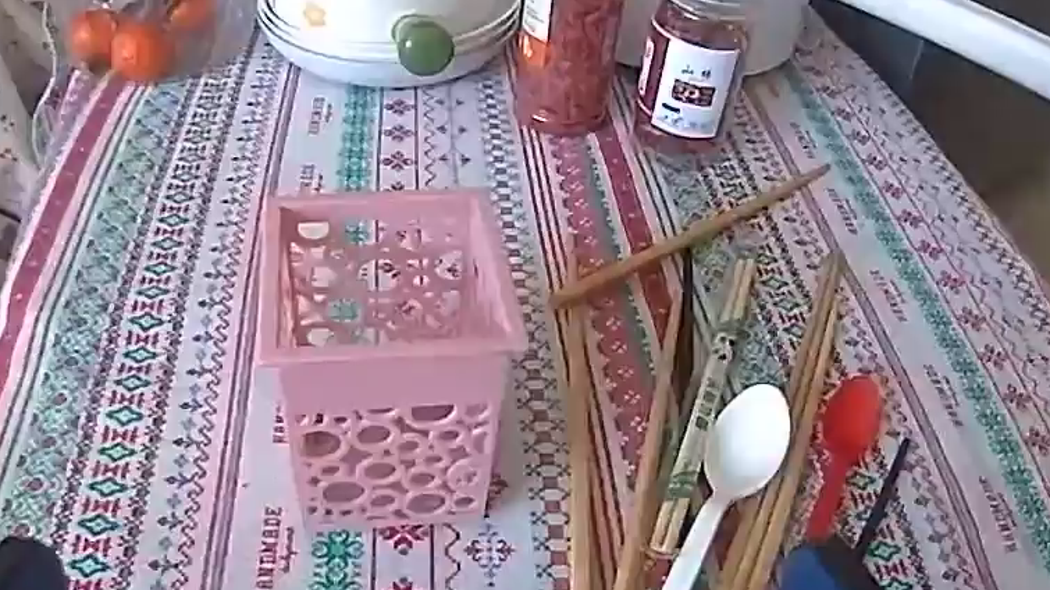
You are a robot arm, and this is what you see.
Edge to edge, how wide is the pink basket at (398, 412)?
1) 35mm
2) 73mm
2

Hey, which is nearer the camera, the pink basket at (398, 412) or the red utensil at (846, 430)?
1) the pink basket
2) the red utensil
1

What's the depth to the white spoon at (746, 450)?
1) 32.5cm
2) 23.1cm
1

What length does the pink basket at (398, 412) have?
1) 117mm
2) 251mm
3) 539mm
1

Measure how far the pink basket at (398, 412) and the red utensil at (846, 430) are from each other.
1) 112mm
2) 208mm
2

